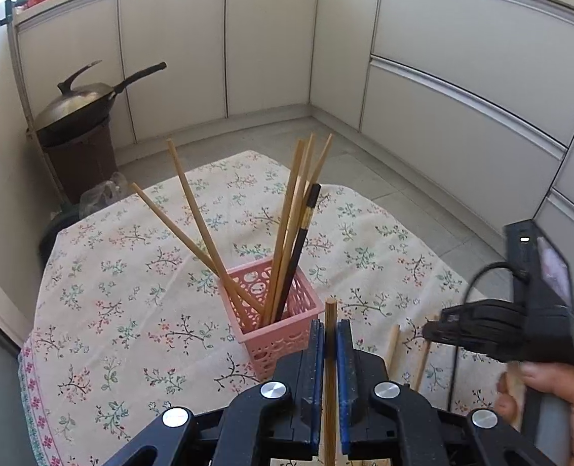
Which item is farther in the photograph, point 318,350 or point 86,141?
point 86,141

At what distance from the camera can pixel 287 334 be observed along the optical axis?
25.9 centimetres

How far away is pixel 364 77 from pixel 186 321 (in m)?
1.039

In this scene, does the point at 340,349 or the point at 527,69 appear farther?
the point at 527,69

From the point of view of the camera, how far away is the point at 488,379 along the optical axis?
0.922ft

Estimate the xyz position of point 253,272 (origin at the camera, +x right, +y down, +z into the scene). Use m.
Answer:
(-0.033, 0.038, 0.301)

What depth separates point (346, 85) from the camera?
44.88 inches

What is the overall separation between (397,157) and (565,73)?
670 mm

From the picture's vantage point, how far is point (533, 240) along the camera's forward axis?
0.576 ft

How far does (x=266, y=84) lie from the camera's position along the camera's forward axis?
1274 mm

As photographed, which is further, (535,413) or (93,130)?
(93,130)

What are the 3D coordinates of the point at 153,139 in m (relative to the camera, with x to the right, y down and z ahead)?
(-0.567, -0.391, 1.188)

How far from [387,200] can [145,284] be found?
0.810 m

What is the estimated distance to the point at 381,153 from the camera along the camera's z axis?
1156 mm

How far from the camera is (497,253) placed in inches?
31.41

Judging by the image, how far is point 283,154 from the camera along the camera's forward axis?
48.04 inches

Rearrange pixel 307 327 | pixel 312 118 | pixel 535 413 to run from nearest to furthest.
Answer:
pixel 535 413
pixel 307 327
pixel 312 118

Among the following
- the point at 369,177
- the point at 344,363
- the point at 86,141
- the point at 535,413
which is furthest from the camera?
the point at 369,177

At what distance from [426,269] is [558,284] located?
24.9 centimetres

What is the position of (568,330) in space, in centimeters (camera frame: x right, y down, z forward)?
(15.4, 5.3, 11.4)

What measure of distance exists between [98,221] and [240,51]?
95.2 centimetres

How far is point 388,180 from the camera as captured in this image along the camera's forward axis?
1080mm

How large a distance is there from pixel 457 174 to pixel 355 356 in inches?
35.21
